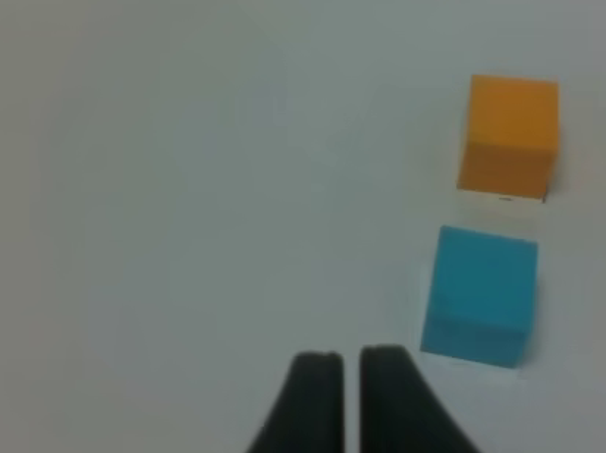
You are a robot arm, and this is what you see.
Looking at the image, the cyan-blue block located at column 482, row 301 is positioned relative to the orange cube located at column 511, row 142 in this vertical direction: down.
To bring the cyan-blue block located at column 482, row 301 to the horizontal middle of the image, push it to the left.
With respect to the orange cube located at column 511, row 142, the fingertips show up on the left side of the frame.
